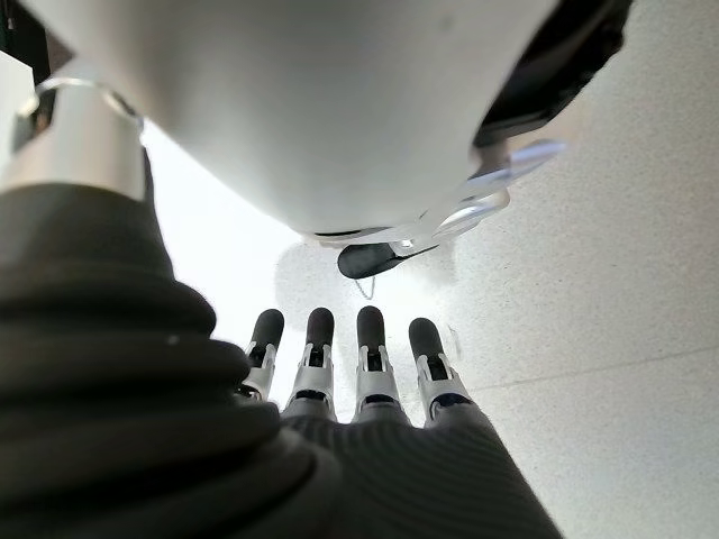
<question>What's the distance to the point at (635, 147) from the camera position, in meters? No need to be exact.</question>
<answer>0.61 m</answer>
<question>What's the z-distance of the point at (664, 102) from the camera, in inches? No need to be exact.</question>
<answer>24 in</answer>
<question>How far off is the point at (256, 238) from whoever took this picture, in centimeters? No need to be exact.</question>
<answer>65 cm</answer>
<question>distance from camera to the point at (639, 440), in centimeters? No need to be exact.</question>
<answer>59 cm</answer>
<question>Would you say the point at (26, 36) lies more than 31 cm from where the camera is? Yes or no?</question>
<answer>yes</answer>
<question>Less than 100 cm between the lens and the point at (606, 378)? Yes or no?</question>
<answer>yes</answer>
